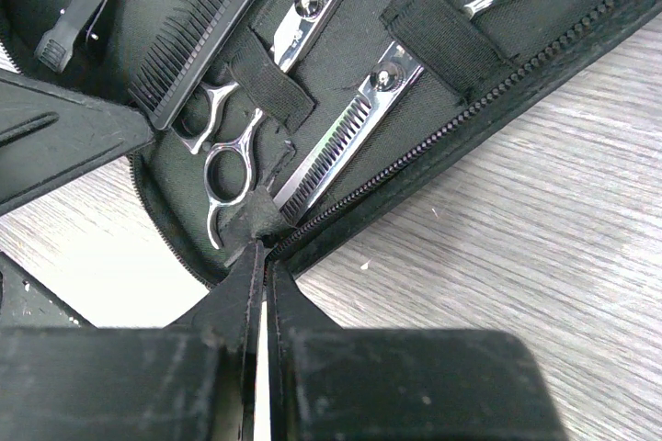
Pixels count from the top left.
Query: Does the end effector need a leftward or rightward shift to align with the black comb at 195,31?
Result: Left
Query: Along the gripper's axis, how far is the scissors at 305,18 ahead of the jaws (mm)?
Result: About 55 mm
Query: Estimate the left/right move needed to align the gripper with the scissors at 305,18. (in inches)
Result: Right 0.5 in
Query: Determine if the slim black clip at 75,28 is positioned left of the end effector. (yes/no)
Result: Yes
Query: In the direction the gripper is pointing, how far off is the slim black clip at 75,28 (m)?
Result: About 0.096 m
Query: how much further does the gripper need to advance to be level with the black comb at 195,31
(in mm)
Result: About 73 mm
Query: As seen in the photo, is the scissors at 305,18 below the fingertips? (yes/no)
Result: No
